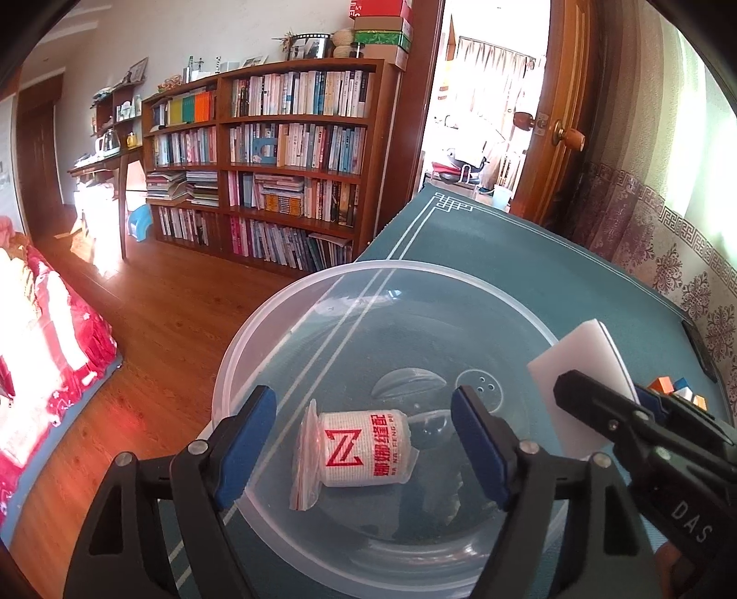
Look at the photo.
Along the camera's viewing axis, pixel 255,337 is 162 millimeters out.
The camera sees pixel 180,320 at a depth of 1146 millimeters.
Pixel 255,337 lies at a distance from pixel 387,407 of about 91 millimeters.
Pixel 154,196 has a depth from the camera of 1403 millimeters.
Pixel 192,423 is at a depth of 798 millimeters.
